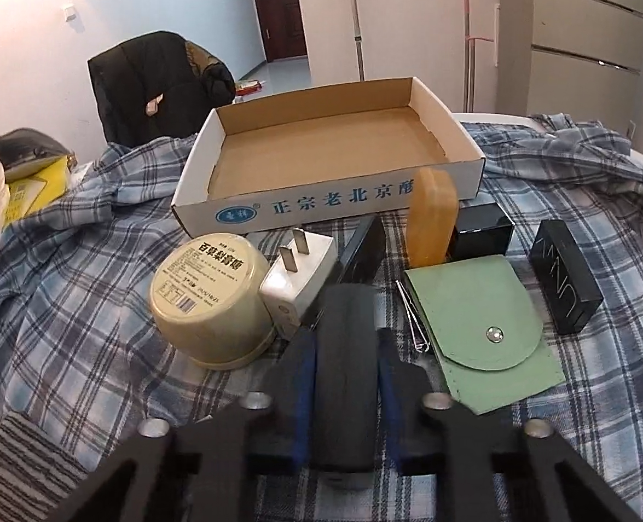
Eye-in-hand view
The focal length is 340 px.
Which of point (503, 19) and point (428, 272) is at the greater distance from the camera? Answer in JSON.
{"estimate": "point (503, 19)"}
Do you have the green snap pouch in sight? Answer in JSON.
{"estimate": true}
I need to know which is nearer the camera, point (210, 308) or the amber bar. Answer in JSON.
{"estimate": "point (210, 308)"}
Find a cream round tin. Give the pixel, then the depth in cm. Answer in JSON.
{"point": [211, 296], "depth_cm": 16.0}
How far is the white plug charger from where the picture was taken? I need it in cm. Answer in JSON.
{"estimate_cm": 16.0}
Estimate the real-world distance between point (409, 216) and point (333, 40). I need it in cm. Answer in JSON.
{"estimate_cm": 155.0}
